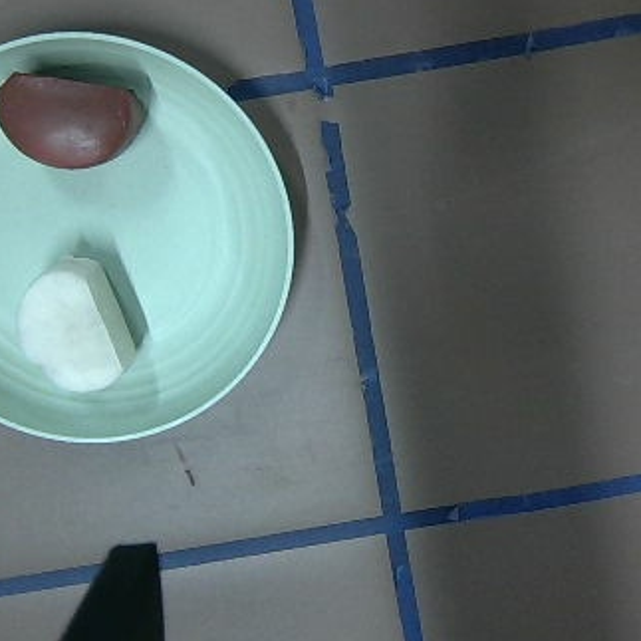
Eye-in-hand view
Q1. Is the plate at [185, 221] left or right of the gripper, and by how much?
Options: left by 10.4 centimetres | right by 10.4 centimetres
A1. left by 10.4 centimetres

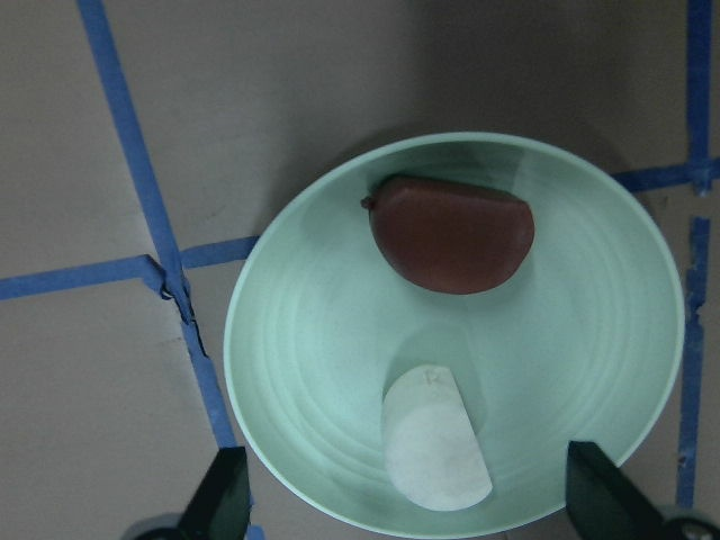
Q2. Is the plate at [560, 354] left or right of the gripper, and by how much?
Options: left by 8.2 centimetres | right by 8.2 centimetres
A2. right by 8.2 centimetres

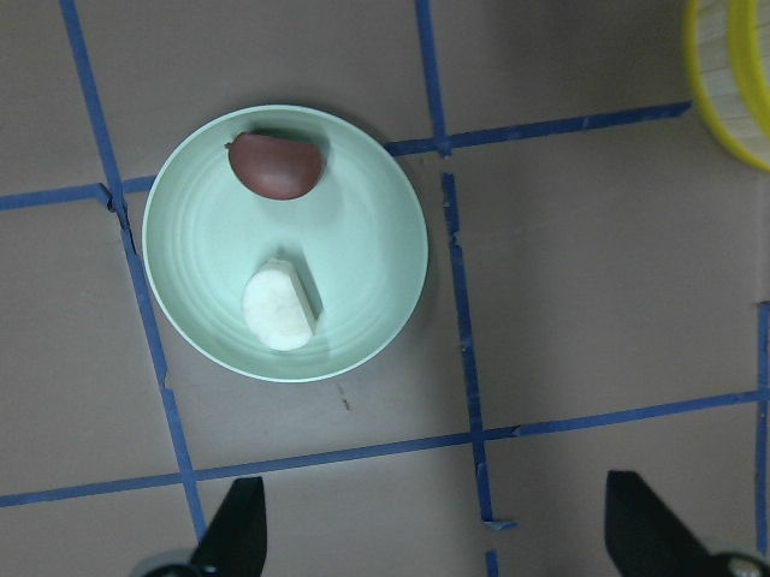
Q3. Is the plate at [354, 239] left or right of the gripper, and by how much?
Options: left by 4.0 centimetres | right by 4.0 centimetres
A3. left by 4.0 centimetres

